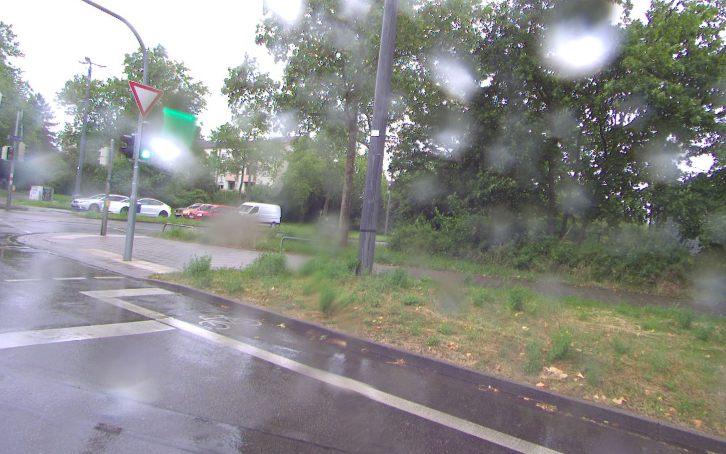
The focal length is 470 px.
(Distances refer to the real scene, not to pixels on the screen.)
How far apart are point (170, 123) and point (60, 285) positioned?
37.0 metres

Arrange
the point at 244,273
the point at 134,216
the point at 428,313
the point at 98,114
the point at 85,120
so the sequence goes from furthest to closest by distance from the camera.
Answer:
1. the point at 98,114
2. the point at 85,120
3. the point at 134,216
4. the point at 244,273
5. the point at 428,313

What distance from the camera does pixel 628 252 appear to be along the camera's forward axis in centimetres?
1392

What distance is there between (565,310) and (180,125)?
4418 centimetres

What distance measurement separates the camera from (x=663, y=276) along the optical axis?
12.7 m

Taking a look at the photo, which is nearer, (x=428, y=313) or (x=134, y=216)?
(x=428, y=313)

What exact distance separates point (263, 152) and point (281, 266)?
144 feet

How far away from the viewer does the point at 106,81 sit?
4019 centimetres

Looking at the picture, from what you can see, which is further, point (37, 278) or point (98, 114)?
point (98, 114)

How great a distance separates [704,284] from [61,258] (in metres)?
16.0

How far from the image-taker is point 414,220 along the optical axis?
29881 mm

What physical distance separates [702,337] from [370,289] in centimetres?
514

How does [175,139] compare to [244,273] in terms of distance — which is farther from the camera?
[175,139]

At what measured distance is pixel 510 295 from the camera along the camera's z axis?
7860 mm

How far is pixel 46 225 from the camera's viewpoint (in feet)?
60.0

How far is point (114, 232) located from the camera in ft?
63.4

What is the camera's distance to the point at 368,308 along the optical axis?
7367 millimetres

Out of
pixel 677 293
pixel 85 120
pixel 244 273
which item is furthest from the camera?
pixel 85 120

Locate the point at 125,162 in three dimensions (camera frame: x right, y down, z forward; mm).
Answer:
(-29616, -7756, 60829)

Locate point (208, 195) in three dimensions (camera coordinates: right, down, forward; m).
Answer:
(-24.69, -4.82, 76.94)

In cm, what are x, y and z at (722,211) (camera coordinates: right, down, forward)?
(1032, -42, 1300)

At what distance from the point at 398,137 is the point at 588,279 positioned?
1871 centimetres

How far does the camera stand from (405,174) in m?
35.8
